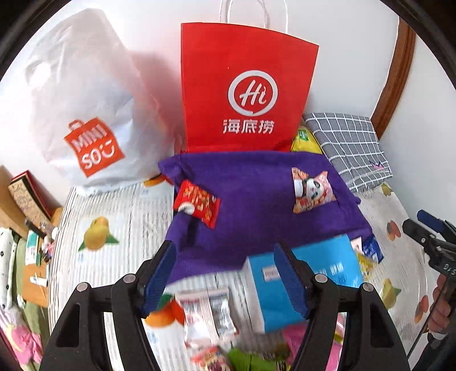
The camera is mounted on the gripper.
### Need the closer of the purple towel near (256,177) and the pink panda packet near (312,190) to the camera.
That's the pink panda packet.

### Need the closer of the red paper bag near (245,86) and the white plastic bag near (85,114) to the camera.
That's the white plastic bag.

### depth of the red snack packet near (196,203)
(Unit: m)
That's 0.248 m.

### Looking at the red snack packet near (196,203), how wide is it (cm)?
4.3 cm, roughly.

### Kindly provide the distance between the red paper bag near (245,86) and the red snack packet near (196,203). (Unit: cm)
The distance is about 19.6 cm.

